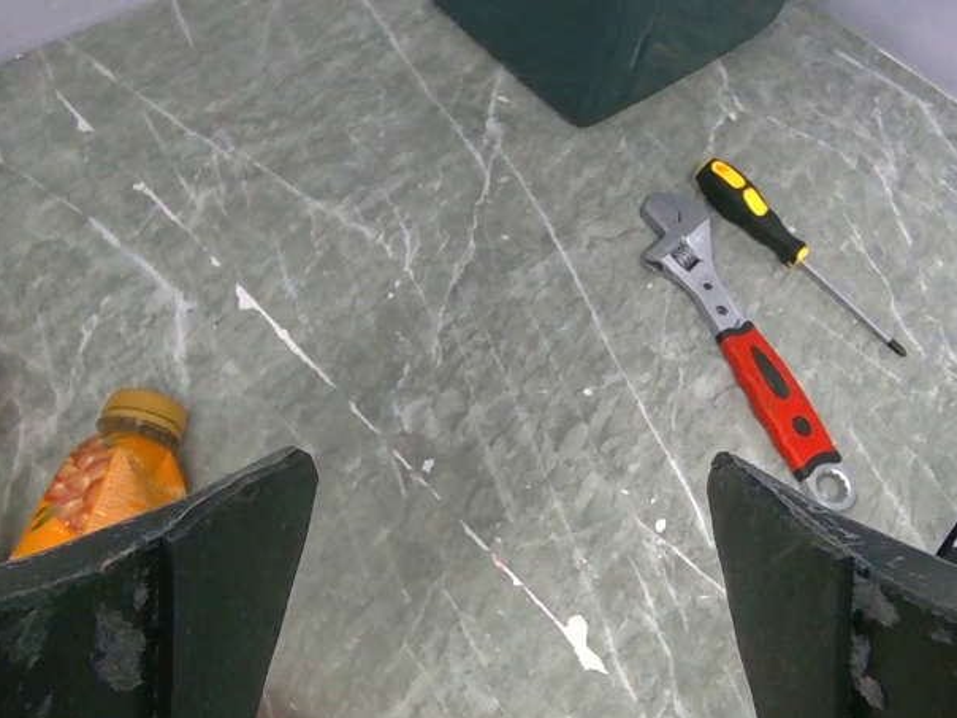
Suppose the red-handled wrench at [675, 214] is moved to where the small orange bottle at [121, 479] now sits. Which way does it go in the image, right or left? Return JSON.
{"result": "left"}
Would it be false to say the small orange bottle at [121, 479] is to the left of the red-handled wrench at [675, 214] from the camera's view? Return JSON.
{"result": "no"}
Discarding the one that sits lower in the picture, which of the red-handled wrench at [675, 214] or the small orange bottle at [121, 479] is kept? Return JSON.
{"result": "the red-handled wrench"}
Taking image rows numbered from the bottom, is the row of the red-handled wrench at [675, 214] minus the row of the small orange bottle at [121, 479] negative or positive? Return JSON.
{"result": "positive"}
In a depth map where nearer surfaces are rendered brighter, which of the small orange bottle at [121, 479] or the red-handled wrench at [675, 214] would appear darker? Return JSON.
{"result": "the red-handled wrench"}
